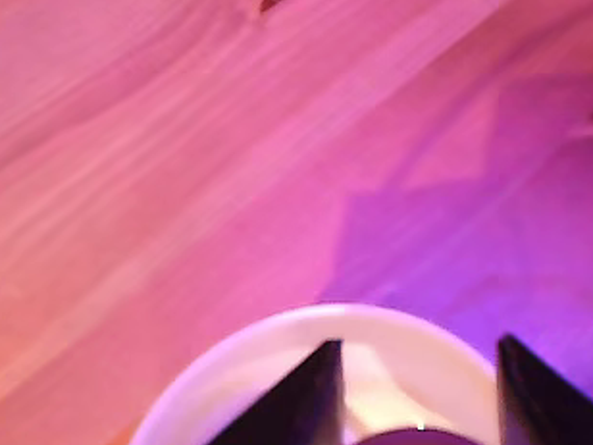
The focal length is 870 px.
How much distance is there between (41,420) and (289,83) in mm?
119

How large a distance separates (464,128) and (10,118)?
0.136m

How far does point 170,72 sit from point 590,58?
136 mm

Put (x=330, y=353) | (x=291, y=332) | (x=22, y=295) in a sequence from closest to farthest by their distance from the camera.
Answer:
(x=330, y=353)
(x=291, y=332)
(x=22, y=295)

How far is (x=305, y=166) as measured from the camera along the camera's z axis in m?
0.264

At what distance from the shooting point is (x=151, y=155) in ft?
0.864

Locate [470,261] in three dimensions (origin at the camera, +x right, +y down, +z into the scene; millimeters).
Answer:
(51, 12, 257)

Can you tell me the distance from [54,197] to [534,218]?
14.1cm

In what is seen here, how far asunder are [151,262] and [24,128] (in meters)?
0.056

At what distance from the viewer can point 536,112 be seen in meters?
0.273

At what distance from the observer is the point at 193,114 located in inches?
10.55

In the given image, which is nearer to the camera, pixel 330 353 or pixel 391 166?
pixel 330 353

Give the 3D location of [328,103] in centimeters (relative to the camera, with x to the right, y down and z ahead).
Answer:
(1.0, -3.7, 27.1)

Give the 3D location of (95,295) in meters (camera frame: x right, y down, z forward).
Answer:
(-0.055, 0.020, 0.250)

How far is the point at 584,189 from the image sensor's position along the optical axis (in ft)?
0.870

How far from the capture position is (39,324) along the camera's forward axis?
24.7cm

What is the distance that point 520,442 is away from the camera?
0.361ft

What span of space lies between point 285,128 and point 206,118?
0.079ft

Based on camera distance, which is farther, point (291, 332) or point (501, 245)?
point (501, 245)

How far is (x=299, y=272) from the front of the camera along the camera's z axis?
0.254m

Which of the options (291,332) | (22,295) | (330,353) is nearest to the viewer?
(330,353)

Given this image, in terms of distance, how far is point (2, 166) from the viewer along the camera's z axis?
0.854ft
